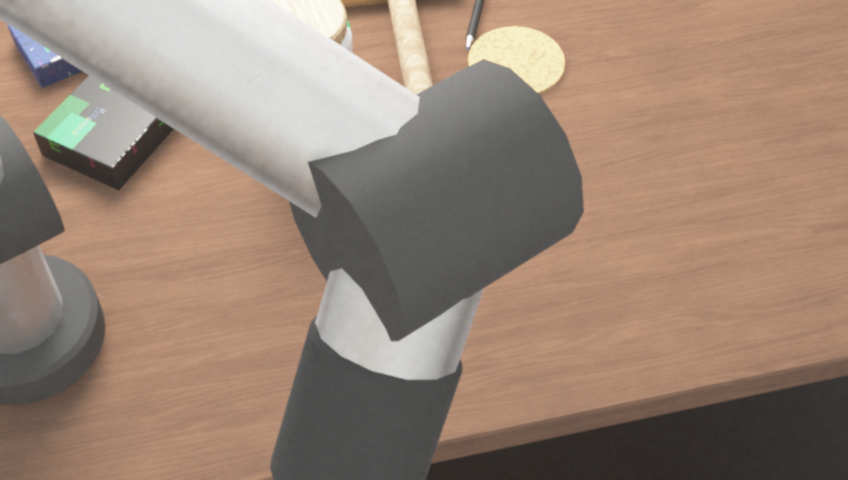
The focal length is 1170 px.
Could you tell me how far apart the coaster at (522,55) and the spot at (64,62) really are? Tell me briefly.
Approximately 40.5 cm.

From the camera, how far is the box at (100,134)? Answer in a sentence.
It's 96.2 cm away.

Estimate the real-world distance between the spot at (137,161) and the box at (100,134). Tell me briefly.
roughly 3.7 cm

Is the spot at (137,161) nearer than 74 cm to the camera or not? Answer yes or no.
no

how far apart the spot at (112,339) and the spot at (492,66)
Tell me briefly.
Roughly 48.7 cm.

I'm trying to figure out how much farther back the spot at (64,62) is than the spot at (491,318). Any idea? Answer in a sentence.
That's about 13.4 cm.

